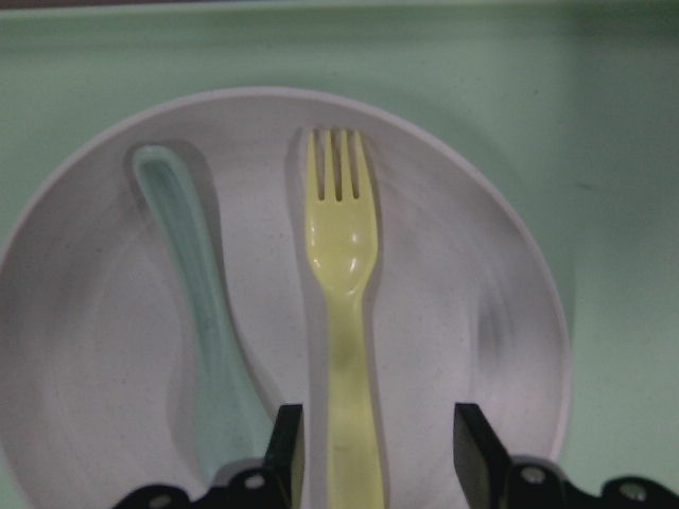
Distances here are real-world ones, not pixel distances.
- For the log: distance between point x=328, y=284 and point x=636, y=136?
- 12.2 centimeters
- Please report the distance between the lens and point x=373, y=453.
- 18.5 centimeters
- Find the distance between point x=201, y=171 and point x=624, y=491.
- 15.1 centimeters
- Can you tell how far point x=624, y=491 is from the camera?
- 10.2 centimeters
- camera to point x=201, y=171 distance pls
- 17.2 centimeters
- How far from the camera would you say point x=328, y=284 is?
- 17.2 centimeters
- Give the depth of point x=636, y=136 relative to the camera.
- 17.4 centimeters
